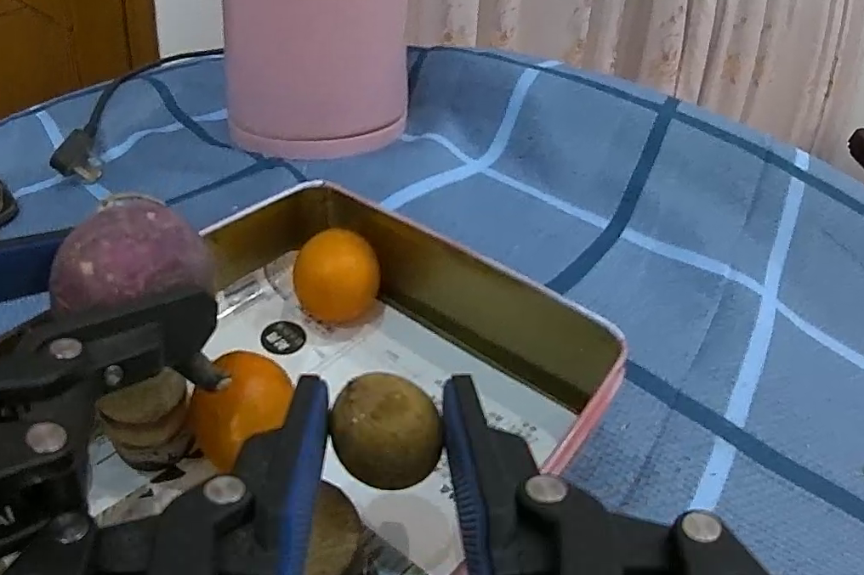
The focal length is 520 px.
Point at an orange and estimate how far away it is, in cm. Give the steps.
Location: (336, 275)
Edges: (336, 228), (336, 324)
Apparent span = 324 − 228 = 96 px
True span ≈ 3.9 cm
Depth = focal length × true span / apparent span = 520 × 3.9 / 96 = 21.1 cm
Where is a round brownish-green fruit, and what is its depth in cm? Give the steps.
Location: (383, 421)
Edges: (334, 405), (438, 457)
Apparent span = √((438 − 334)² + (457 − 405)²) = 116 px
True span ≈ 2.6 cm
Depth = focal length × true span / apparent span = 520 × 2.6 / 116 = 11.7 cm
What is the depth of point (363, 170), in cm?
32.8
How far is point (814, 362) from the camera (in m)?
0.190
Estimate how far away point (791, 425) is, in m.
0.164
